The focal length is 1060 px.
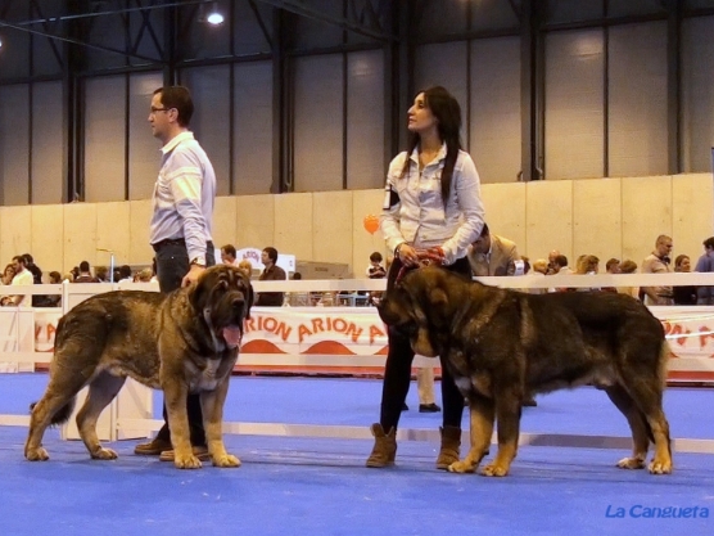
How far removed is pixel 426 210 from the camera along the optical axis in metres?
5.35

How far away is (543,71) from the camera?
21971mm

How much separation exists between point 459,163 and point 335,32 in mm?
19203

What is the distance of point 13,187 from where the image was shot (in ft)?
90.3

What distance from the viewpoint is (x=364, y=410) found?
8.84m

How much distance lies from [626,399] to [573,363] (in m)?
0.52

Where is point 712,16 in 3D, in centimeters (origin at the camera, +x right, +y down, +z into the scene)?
(692, -491, 2067)

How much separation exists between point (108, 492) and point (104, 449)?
129cm

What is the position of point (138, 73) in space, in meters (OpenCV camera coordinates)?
(-5.42, -4.80, 26.11)

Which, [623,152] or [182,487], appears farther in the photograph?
[623,152]

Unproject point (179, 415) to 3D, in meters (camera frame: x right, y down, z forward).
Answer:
(-0.87, 0.72, 5.17)

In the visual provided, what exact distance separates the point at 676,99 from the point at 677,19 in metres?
1.56

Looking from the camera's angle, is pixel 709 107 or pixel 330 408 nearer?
pixel 330 408

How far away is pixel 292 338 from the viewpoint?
457 inches

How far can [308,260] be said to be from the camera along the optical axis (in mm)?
23648

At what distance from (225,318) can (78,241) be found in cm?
2186

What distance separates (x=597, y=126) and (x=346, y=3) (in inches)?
239

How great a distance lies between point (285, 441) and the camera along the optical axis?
261 inches

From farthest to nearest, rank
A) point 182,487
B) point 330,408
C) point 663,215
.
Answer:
point 663,215, point 330,408, point 182,487

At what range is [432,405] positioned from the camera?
8.89m

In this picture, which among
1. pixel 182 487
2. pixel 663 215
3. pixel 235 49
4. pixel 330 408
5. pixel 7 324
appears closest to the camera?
pixel 182 487

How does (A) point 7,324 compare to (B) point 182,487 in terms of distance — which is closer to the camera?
(B) point 182,487

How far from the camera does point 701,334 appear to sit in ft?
33.0
